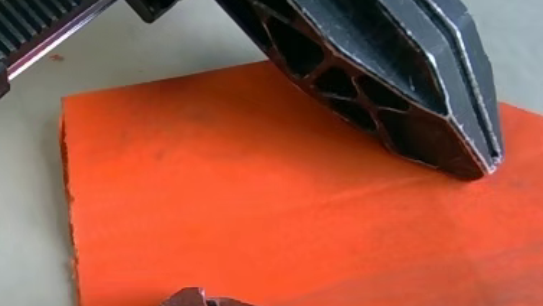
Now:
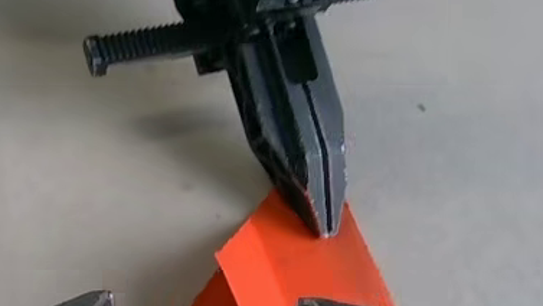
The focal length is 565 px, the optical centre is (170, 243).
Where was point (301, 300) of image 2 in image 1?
on the gripper
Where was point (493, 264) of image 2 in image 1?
out of view
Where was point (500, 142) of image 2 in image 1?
out of view
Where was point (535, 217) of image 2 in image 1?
out of view
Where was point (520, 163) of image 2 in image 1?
out of view
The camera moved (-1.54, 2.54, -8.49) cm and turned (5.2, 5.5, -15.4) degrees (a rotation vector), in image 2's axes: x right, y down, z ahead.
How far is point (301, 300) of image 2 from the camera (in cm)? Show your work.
In image 1: it moves with the camera, so can't triangulate
Estimated depth ≈ 10.0 cm
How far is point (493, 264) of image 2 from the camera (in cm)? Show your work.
In image 1: out of view, so can't triangulate
Estimated depth ≈ 18.5 cm
